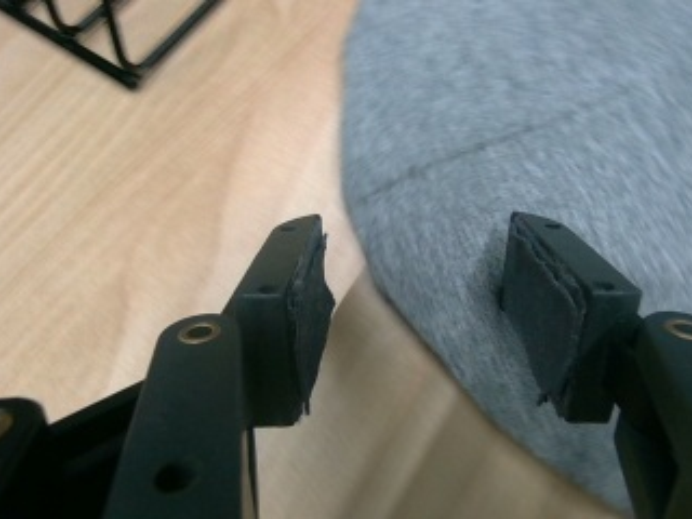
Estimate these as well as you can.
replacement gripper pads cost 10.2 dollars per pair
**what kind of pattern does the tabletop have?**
light wood grain

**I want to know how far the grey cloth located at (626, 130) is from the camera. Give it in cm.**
12 cm.

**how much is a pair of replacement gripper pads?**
a pair costs 10.2 dollars.

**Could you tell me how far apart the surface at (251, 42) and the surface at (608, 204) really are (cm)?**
12 cm.

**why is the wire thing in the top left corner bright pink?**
it's not pink, it's black

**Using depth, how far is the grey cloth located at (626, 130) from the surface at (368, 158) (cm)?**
7 cm.

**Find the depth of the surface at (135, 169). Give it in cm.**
14 cm.

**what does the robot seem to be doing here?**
it's hard to tell, but the open gripper is hovering over a table with nothing between its fingers.

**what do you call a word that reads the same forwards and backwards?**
it's called a palindrome.

